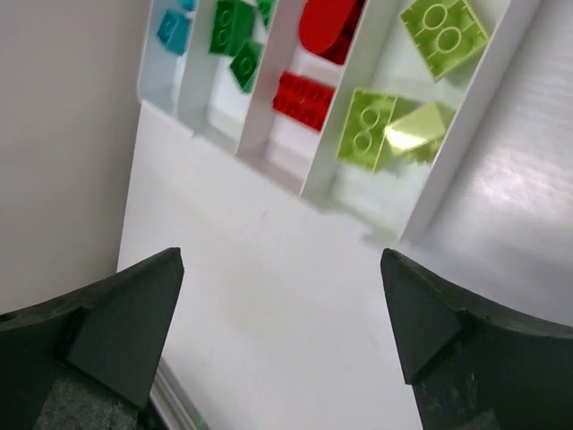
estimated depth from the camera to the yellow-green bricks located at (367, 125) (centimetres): 22.2
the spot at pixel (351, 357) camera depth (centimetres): 26.7
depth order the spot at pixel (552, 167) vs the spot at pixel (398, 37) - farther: spot at pixel (398, 37)
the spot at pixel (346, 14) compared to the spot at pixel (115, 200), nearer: spot at pixel (346, 14)
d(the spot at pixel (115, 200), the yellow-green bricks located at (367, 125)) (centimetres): 49.8
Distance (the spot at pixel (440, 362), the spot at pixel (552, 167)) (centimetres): 14.4
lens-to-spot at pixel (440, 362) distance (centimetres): 8.9
